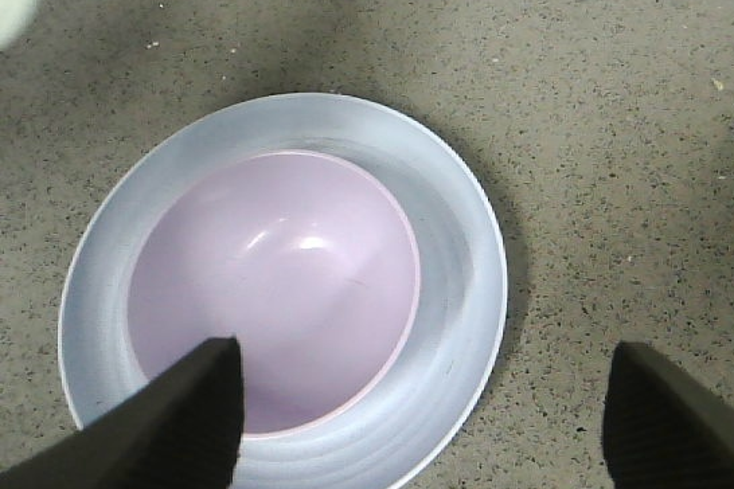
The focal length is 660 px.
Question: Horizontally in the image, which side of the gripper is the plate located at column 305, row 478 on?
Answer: left

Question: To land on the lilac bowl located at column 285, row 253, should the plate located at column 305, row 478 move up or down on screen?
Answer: up

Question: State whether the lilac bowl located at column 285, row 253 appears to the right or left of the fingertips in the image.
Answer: left

